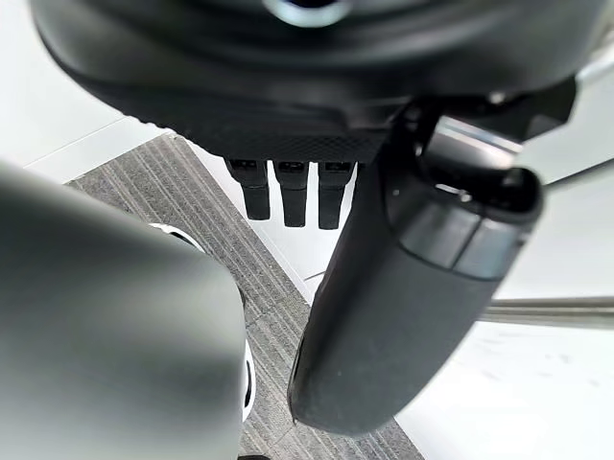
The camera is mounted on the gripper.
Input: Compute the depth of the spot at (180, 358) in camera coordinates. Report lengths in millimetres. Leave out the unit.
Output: 78
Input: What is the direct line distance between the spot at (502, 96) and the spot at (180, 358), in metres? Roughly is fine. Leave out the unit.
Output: 0.09
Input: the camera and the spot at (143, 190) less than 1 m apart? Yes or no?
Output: yes
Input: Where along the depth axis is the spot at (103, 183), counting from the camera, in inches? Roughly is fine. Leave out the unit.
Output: 22
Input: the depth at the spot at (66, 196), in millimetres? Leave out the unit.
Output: 83
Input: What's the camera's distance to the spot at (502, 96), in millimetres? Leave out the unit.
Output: 45
